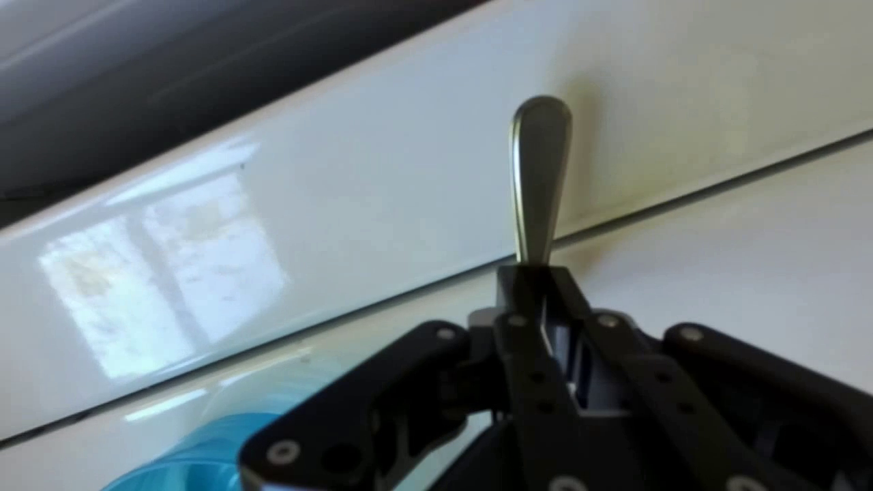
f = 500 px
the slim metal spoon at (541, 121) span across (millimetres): 16
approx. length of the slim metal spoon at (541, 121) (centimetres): 5
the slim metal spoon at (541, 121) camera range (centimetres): 16
